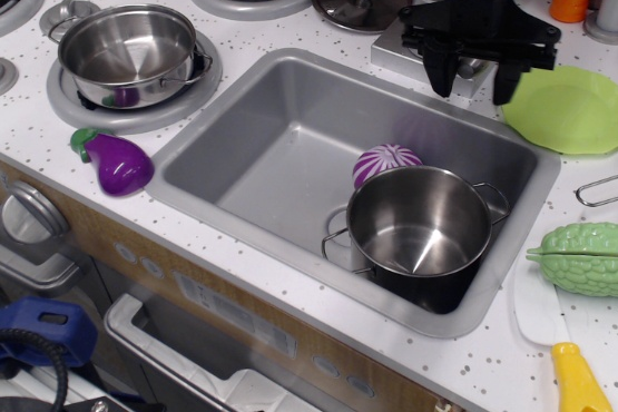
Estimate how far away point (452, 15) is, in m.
0.416
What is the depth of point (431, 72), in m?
0.464
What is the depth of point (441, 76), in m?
0.463
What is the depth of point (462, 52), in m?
0.450
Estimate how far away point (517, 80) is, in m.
0.439
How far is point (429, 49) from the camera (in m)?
0.444
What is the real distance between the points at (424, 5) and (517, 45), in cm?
6.6
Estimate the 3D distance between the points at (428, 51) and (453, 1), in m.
0.049
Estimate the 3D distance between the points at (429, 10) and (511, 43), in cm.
5.7
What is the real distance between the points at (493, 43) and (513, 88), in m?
0.033
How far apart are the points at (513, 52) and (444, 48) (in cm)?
4.5
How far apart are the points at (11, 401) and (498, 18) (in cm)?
32.1
